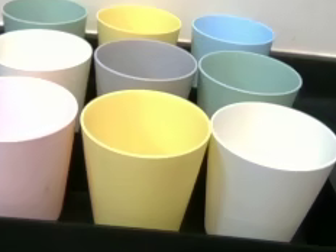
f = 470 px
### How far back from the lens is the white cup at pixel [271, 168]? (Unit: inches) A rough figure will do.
Roughly 10 in.

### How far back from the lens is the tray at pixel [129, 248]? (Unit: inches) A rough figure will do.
Roughly 11 in.

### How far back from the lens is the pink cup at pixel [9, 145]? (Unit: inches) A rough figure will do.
Roughly 9 in.

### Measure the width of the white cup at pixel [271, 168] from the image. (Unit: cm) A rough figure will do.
Roughly 6 cm.

